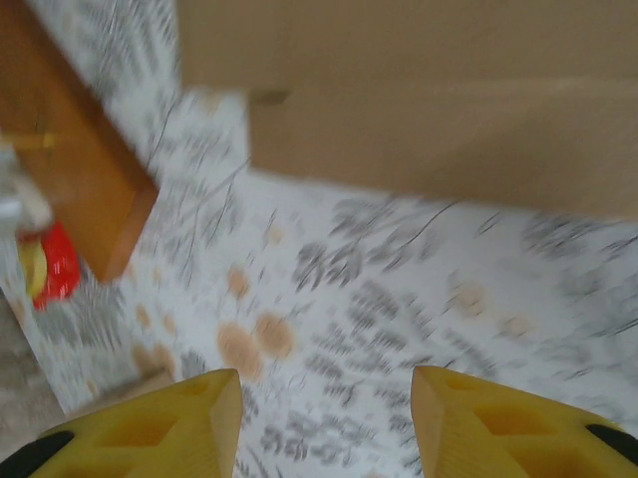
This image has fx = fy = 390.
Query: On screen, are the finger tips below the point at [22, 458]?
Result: no
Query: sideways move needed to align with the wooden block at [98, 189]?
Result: 15.3 cm left
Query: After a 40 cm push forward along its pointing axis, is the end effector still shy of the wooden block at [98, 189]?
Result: no
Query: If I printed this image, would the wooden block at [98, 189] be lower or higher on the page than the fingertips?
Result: higher
